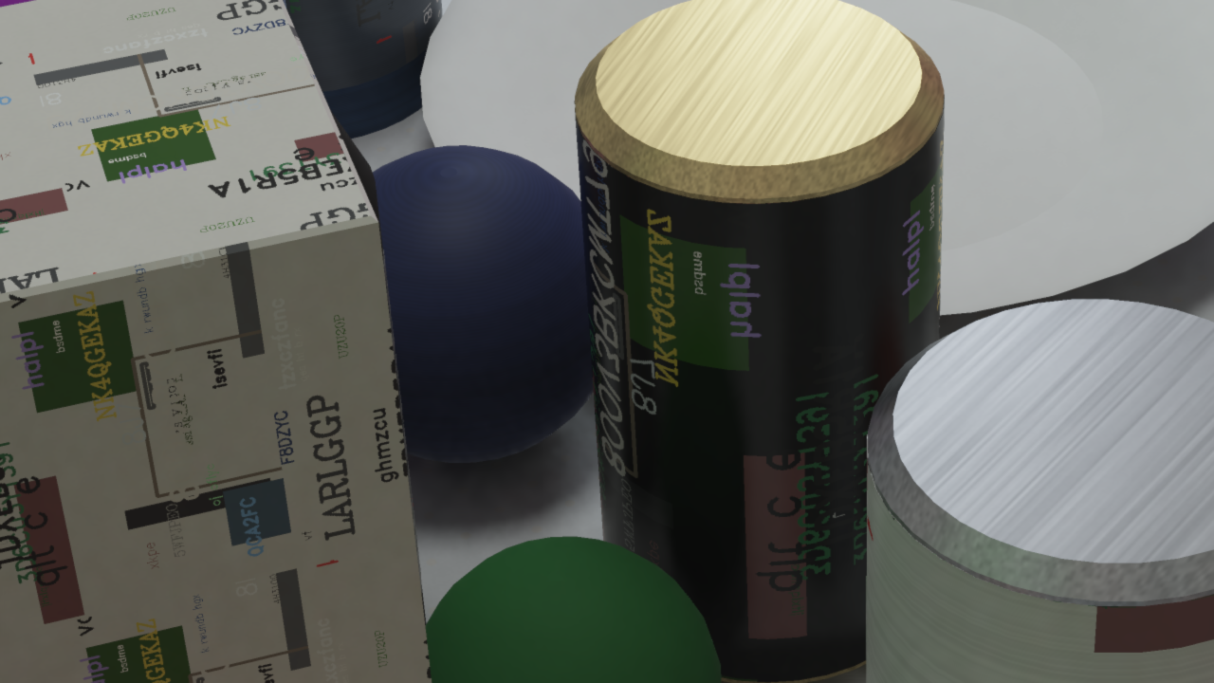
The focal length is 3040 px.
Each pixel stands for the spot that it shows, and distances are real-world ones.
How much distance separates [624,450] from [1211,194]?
0.602ft

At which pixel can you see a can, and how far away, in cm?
(756, 304), 53.1 cm

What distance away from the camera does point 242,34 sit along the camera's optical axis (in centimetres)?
44.9

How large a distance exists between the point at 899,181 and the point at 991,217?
0.184 m

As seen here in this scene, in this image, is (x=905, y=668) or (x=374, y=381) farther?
(x=905, y=668)

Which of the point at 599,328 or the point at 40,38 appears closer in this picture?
the point at 40,38

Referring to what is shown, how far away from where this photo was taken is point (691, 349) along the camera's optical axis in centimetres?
54.1

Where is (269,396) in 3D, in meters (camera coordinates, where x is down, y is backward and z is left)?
(0.008, -0.421, 0.047)

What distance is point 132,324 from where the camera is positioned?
40.8cm

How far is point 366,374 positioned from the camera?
0.424m

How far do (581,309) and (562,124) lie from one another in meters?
0.129

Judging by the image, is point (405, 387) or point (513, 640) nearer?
point (513, 640)

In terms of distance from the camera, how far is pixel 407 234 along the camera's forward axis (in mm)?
611

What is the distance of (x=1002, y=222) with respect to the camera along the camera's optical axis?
0.705 metres

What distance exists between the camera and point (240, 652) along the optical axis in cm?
44.7

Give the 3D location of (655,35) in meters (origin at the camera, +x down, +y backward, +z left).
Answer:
(-0.056, -0.554, -0.009)

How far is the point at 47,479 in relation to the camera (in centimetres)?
41.8

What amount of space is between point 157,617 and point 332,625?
0.027m
